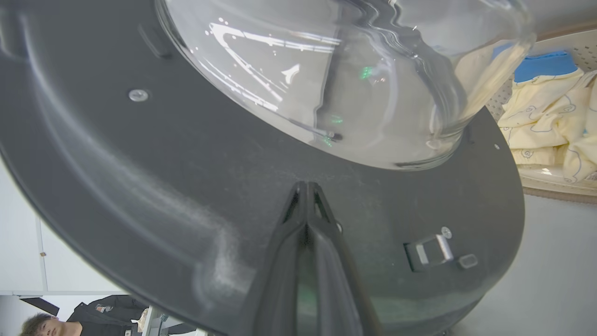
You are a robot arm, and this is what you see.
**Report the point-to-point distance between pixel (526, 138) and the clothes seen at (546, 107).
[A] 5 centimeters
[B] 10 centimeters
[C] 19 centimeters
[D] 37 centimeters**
A

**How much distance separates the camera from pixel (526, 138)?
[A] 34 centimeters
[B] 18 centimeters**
A

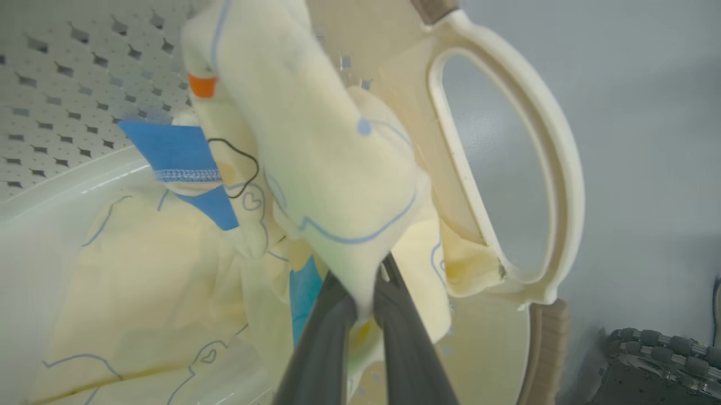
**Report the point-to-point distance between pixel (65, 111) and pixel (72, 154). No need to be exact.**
2 centimeters

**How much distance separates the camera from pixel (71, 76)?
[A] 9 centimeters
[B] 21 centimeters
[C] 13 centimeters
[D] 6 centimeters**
C

